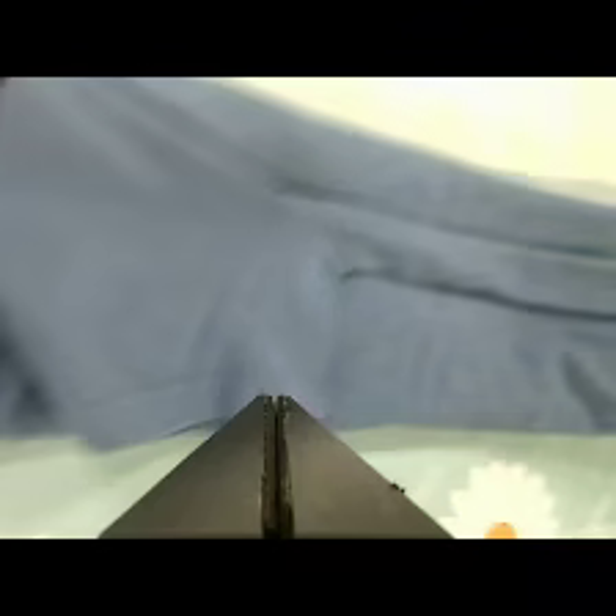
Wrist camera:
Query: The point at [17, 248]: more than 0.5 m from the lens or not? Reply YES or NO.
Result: NO.
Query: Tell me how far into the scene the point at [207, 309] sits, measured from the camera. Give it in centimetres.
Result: About 33 cm.
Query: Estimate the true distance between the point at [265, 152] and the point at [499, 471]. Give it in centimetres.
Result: About 26 cm.
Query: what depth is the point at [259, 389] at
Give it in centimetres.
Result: About 34 cm.
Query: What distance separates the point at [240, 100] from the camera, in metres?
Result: About 0.34 m.
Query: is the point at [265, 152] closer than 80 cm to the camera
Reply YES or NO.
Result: YES.
